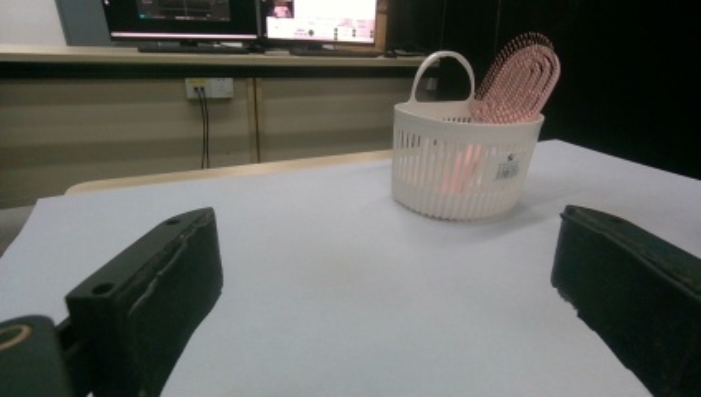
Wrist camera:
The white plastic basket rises 9.9 cm from the work surface.
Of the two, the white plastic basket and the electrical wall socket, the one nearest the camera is the white plastic basket.
